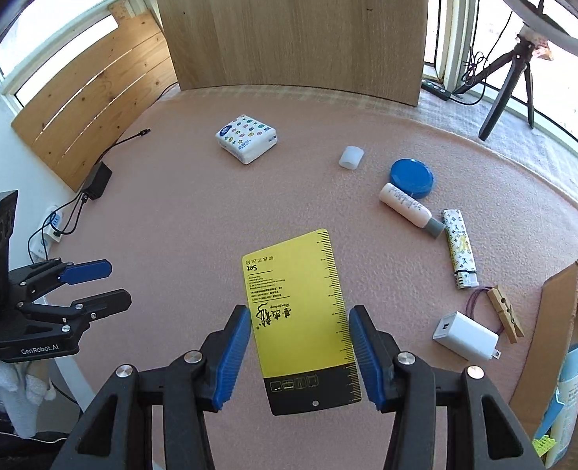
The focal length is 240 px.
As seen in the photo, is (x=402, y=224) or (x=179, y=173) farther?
(x=179, y=173)

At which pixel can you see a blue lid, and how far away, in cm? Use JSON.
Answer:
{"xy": [412, 177], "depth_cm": 22.9}

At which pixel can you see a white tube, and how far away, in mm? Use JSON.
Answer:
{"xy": [406, 210], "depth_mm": 208}

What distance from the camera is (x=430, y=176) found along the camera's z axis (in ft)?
0.738

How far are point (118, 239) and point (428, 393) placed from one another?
38.6 centimetres

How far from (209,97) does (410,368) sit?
1.787ft

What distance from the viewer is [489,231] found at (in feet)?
0.635

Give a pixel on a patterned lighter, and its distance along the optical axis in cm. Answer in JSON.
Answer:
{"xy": [460, 259], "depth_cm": 18.1}

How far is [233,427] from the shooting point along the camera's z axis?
16.0 centimetres

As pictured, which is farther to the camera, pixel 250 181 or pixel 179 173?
pixel 179 173

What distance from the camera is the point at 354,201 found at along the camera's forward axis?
243mm

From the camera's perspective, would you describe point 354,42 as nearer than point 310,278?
No

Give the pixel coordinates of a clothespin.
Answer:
(505, 314)

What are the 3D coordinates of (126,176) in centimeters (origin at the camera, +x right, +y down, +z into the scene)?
(-30.1, -11.1, 36.8)

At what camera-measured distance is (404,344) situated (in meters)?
0.169

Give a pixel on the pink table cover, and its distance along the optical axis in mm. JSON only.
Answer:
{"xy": [203, 227], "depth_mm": 267}

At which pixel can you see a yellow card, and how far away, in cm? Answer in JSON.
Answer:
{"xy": [298, 318], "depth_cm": 12.0}

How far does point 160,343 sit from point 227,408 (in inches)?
3.90

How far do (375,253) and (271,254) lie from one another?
0.392 ft

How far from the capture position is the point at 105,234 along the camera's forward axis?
12.25 inches

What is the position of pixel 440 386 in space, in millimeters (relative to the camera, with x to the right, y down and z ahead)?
(50, 50, 57)

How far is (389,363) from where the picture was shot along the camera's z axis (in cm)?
6.8

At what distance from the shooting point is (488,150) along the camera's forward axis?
0.781 ft
